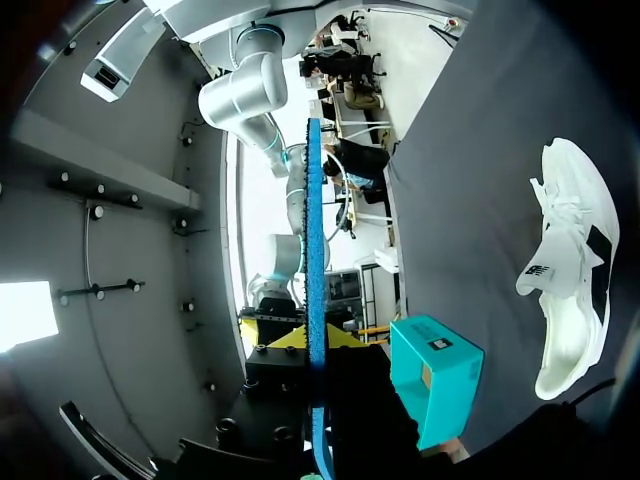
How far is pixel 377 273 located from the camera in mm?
3038

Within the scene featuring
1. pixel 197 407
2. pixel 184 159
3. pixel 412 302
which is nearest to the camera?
pixel 412 302

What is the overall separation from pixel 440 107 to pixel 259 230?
3.123 m

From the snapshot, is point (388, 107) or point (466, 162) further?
point (388, 107)

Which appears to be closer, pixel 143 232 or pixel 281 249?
pixel 281 249

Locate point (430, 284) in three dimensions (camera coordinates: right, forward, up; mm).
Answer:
(373, 625, -131)

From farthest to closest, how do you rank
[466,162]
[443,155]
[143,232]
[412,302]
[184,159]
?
[184,159], [143,232], [412,302], [443,155], [466,162]

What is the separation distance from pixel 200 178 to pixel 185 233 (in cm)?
94.7

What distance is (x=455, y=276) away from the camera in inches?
18.36

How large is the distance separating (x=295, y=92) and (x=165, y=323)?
4.458 metres

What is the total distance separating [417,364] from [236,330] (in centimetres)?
291.8

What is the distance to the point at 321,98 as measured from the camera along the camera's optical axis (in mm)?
2930

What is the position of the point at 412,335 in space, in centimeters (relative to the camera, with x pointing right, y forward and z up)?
(27.2, 52.7, -26.1)

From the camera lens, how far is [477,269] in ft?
1.209

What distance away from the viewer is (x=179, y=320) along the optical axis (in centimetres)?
249.6

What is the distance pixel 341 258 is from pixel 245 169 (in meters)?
2.190

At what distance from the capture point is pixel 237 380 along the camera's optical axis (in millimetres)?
2927

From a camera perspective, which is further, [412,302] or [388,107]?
[388,107]

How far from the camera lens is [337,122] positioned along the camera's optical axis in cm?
271.7

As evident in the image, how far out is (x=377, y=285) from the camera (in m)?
3.037

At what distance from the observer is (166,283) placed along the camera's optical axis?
2376 mm

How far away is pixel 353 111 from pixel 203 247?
327.1 cm

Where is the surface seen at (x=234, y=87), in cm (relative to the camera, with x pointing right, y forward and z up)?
(-16.1, 30.0, 30.4)
